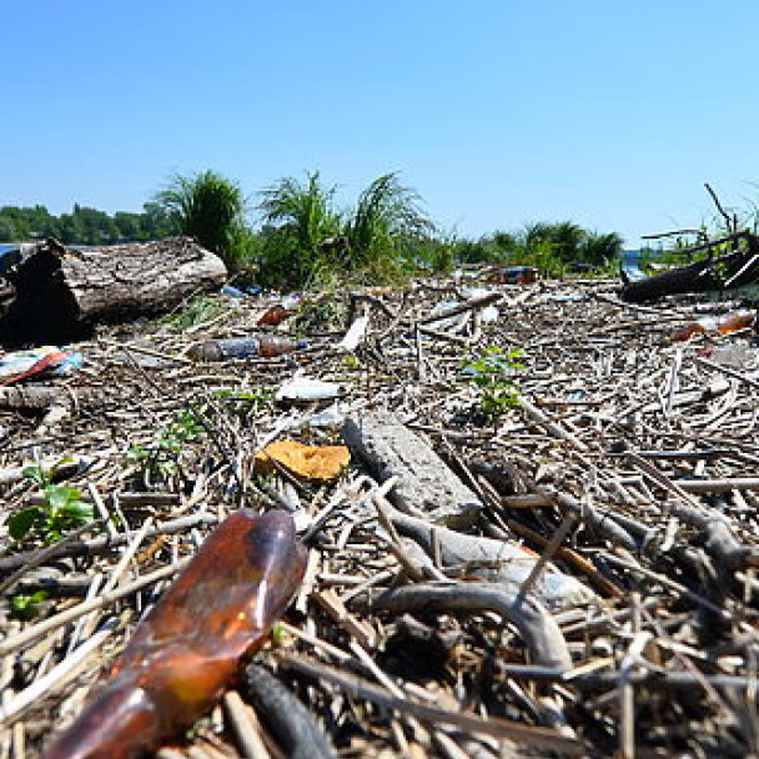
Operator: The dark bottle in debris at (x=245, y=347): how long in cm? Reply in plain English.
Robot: Maybe 33cm.
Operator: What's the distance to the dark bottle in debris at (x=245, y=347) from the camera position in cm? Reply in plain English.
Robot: 230cm, roughly.
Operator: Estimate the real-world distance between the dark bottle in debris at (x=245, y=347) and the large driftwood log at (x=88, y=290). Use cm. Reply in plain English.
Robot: About 94cm, straight-line.
